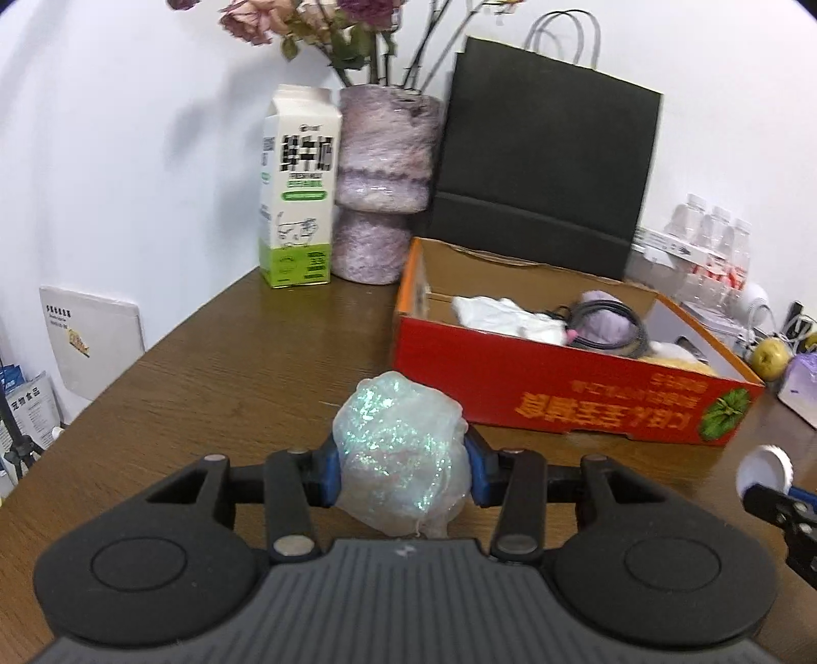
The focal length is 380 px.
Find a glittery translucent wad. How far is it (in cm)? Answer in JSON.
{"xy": [398, 432], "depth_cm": 11.9}
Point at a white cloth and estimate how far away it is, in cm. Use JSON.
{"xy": [486, 314], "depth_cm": 29.2}
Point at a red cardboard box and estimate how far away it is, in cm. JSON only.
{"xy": [506, 381], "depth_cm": 23.4}
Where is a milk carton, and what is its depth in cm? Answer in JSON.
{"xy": [302, 125], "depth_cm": 34.3}
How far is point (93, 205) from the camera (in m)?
0.551
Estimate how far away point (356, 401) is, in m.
0.127
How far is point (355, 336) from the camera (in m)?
0.344
